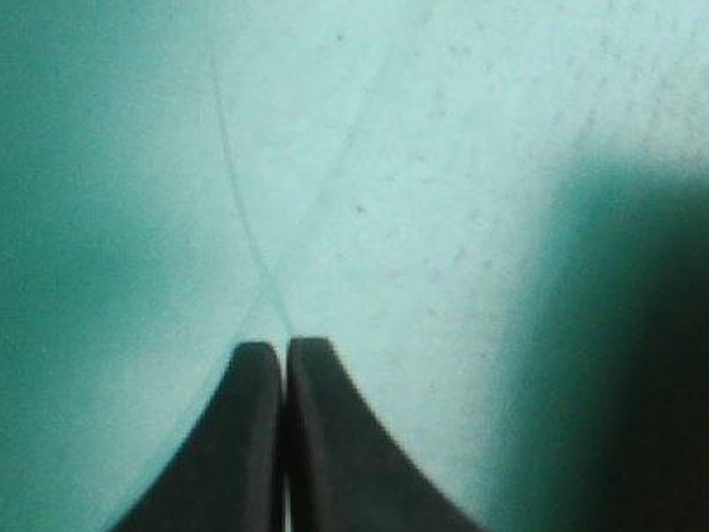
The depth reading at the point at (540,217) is 278 mm.
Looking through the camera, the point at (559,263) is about 282 mm away.
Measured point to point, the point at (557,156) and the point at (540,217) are 20 mm apart.
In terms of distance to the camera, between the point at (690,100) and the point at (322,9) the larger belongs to the point at (690,100).
